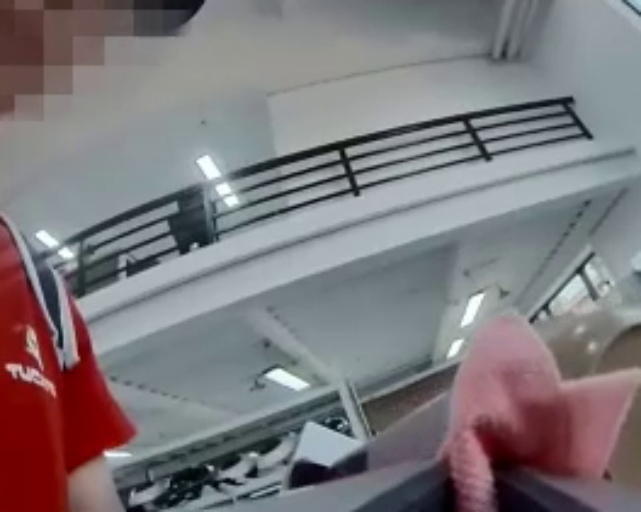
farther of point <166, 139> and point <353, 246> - Point <166, 139>.
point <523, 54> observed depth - 4.0 m.
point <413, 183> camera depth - 3.0 m.
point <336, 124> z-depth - 4.1 m.
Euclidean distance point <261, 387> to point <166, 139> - 4.0 m.
